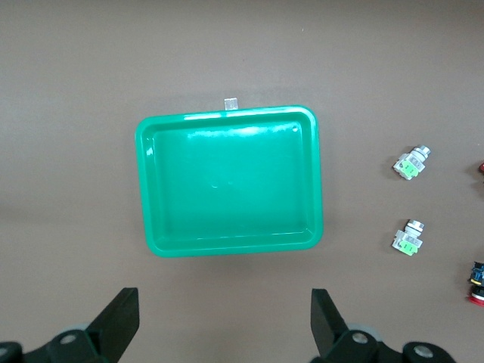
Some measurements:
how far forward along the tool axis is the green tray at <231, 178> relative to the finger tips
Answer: I'd say 15.9 inches.
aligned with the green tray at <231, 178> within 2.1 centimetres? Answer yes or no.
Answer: no
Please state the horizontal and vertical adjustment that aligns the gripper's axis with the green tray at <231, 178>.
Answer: Shift 0.6 inches left and 1.6 inches up.
